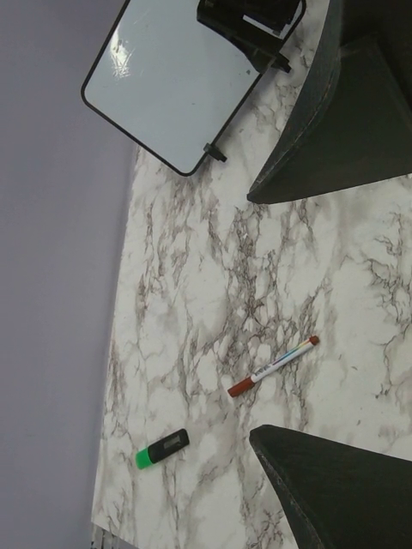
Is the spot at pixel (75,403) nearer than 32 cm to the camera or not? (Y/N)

N

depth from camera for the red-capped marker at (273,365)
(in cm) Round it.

44

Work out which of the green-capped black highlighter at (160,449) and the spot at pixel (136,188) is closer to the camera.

green-capped black highlighter at (160,449)

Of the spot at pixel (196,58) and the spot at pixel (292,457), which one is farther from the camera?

spot at pixel (196,58)

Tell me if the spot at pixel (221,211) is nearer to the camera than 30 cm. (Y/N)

N

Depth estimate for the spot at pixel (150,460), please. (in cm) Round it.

53

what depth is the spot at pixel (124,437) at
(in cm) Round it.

61

